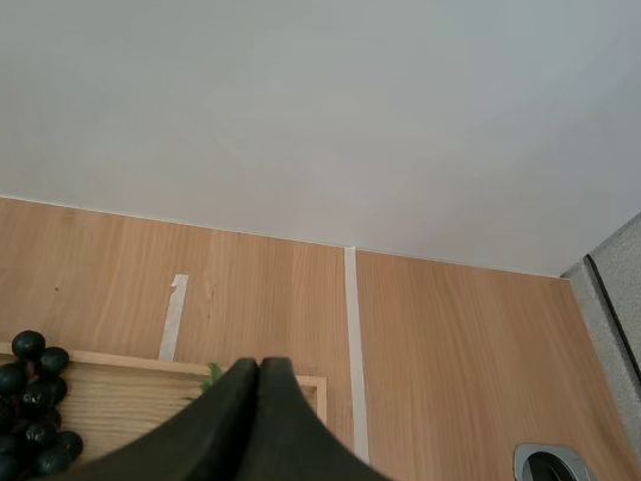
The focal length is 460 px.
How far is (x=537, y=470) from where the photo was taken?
0.397 meters

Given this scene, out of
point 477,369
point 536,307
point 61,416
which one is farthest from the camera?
point 536,307

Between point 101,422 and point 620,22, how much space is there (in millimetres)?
445

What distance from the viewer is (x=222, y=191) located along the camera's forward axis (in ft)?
1.392

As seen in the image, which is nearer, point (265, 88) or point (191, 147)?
point (265, 88)

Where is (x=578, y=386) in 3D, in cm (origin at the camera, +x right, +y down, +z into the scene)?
(25.9, 14.7, 45.9)

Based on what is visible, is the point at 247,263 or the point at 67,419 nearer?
the point at 67,419

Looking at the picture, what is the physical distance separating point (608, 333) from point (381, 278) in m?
0.246

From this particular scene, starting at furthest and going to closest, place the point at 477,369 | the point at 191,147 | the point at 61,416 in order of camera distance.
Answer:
the point at 477,369, the point at 191,147, the point at 61,416

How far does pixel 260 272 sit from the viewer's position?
1.468 ft

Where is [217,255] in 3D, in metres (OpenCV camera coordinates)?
(-0.100, 0.015, 0.447)

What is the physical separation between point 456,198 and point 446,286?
0.108m

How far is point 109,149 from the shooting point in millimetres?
383

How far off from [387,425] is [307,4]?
327 mm

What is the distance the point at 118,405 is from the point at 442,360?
0.937 ft

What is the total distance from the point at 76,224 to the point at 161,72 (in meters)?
0.187

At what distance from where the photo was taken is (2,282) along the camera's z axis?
379mm

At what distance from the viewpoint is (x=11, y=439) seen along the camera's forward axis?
27.3 cm

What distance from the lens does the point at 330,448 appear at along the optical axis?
0.070m

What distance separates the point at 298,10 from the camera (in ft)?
0.954

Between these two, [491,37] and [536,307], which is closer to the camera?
[491,37]

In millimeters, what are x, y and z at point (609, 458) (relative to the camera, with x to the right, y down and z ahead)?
(266, 202, 420)

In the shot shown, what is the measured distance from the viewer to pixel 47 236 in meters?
0.414
